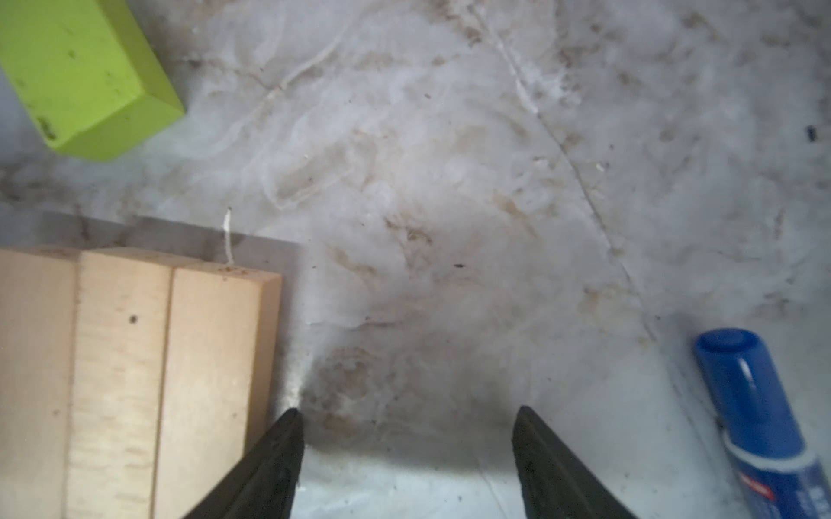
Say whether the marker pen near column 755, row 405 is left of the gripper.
no
